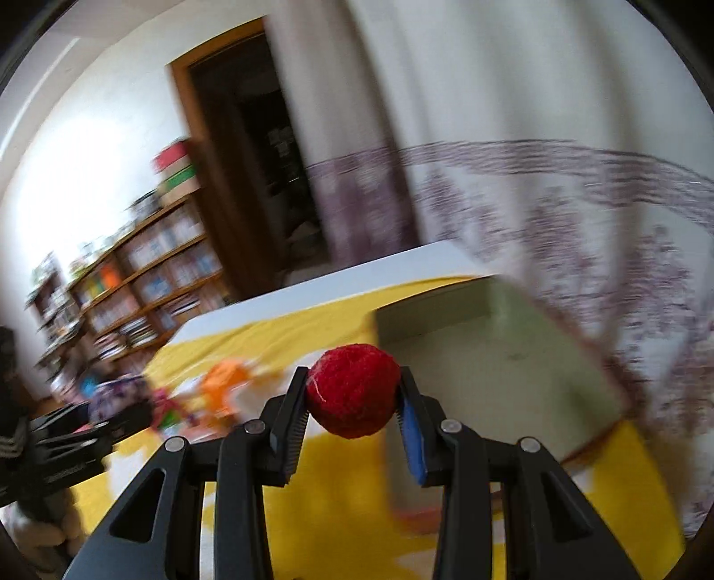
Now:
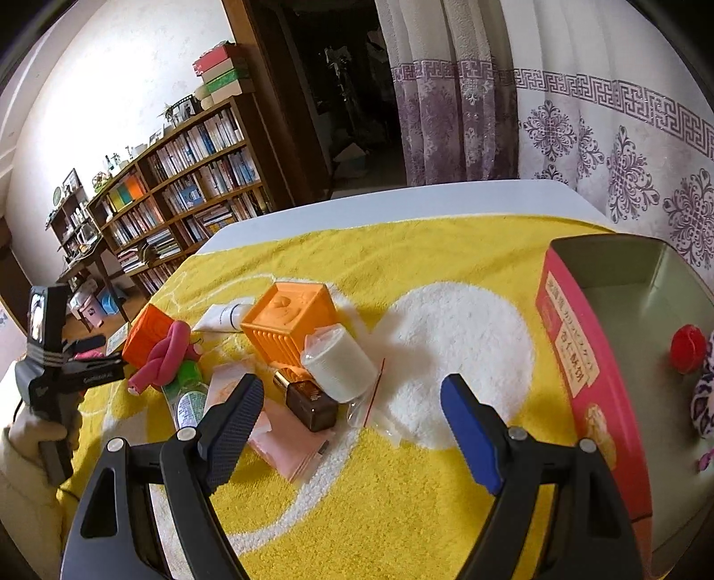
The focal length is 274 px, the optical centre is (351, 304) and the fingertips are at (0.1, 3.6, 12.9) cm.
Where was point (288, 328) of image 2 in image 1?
[221, 385]
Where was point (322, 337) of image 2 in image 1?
[237, 387]
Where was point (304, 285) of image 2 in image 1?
[239, 359]
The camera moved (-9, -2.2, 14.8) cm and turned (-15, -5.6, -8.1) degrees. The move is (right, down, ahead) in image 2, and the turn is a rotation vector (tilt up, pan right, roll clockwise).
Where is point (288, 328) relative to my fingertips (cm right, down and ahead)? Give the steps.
Same point in image 1: (221, 385)
Lens distortion: too large to triangulate
Estimated depth ≈ 18.2 cm
Right of the camera = (x - centre x) · depth / focal length = (288 - 351) · 18.2 / 274 = -4.2 cm
Down from the camera = (y - centre y) · depth / focal length = (328 - 304) · 18.2 / 274 = 1.6 cm
From the fingertips = (right, down, depth) - fingertips = (-4.2, 1.6, 18.2) - (0.1, 3.6, 12.9) = (-4.3, -2.0, 5.3) cm
Is that point where the fingertips would close? no
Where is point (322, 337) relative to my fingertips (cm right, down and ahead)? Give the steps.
Same point in image 1: (237, 387)
Lens distortion: too large to triangulate
Estimated depth ≈ 17.2 cm
Right of the camera = (x - centre x) · depth / focal length = (322 - 351) · 17.2 / 274 = -1.8 cm
Down from the camera = (y - centre y) · depth / focal length = (337 - 304) · 17.2 / 274 = 2.1 cm
From the fingertips = (right, down, depth) - fingertips = (-1.8, 2.1, 17.2) - (0.1, 3.6, 12.9) = (-1.9, -1.5, 4.3) cm
Is that point where the fingertips would close? no
